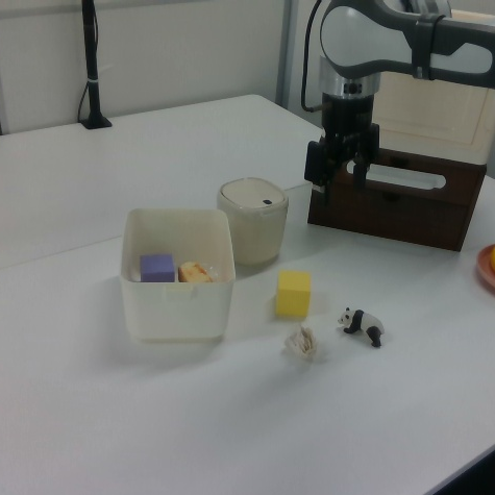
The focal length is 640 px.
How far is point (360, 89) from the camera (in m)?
0.871
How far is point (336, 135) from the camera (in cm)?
91.7
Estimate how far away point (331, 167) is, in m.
0.933
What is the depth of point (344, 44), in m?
0.728
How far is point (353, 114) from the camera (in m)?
0.894
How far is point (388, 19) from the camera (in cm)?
69.3
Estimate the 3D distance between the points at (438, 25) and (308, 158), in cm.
30.2
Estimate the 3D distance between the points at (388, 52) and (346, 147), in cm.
23.7
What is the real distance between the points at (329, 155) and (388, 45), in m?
0.262
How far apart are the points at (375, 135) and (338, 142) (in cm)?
9.0
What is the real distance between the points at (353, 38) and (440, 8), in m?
0.135
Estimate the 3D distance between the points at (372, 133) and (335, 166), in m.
0.100
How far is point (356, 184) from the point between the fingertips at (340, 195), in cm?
4.4
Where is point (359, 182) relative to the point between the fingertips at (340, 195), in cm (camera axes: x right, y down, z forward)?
3.2, -2.2, 2.1
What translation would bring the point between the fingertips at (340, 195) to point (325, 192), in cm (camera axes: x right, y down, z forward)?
-2.7, 0.0, -4.9
